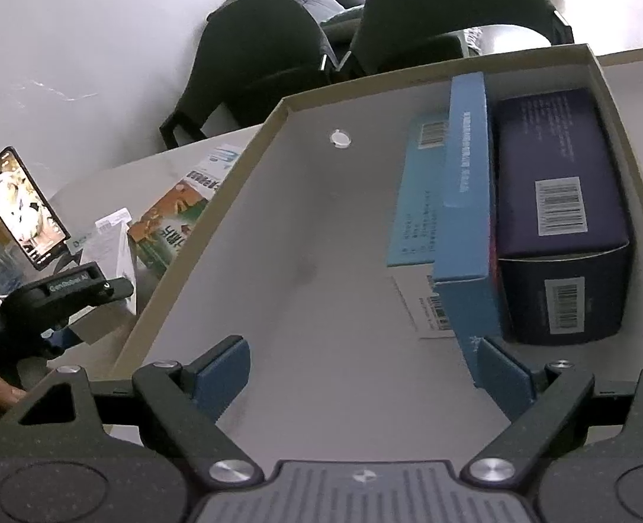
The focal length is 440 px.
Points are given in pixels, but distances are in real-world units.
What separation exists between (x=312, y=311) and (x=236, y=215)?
3.51 inches

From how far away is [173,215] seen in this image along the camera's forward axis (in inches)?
17.15

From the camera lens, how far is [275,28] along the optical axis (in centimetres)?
106.2

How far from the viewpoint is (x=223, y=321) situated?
0.282 metres

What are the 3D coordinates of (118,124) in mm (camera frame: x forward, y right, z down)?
(1051, -543, -353)

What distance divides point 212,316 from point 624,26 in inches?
97.99

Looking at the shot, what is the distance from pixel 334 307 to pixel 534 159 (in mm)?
172

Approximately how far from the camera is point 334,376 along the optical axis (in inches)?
11.08

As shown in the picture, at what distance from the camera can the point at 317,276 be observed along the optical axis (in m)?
0.348

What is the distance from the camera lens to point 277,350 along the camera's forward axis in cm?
31.4

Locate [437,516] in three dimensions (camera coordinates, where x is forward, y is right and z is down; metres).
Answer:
(0.047, 0.014, 0.032)

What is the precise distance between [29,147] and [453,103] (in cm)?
93.9

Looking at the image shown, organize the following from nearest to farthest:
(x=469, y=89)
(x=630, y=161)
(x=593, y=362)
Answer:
(x=630, y=161)
(x=593, y=362)
(x=469, y=89)

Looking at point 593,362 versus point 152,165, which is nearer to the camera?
point 593,362

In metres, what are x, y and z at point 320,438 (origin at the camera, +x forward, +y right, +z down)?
(0.255, -0.002, 0.107)

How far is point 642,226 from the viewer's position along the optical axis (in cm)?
15.3

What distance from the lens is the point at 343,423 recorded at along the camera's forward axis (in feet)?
0.836

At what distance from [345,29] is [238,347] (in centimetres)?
119.7

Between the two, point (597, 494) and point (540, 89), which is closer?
point (597, 494)

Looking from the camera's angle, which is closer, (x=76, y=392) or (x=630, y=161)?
(x=76, y=392)

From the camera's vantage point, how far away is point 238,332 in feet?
0.964

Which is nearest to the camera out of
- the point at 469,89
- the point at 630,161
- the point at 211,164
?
the point at 630,161

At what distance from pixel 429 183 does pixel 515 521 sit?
0.235 metres
